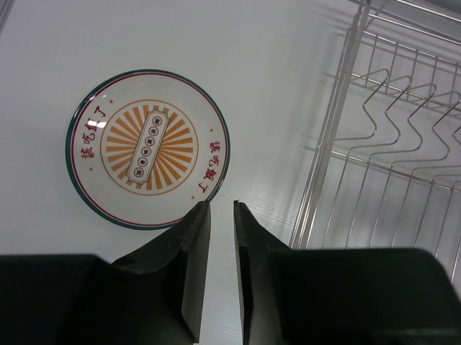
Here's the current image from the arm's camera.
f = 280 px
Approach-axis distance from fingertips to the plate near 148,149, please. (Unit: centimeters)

17.3 centimeters

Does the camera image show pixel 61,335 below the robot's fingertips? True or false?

true

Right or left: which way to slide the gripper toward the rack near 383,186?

right

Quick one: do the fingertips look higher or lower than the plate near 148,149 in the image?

lower

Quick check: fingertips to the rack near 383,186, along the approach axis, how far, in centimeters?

14.6 centimeters

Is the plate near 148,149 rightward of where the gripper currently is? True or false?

false

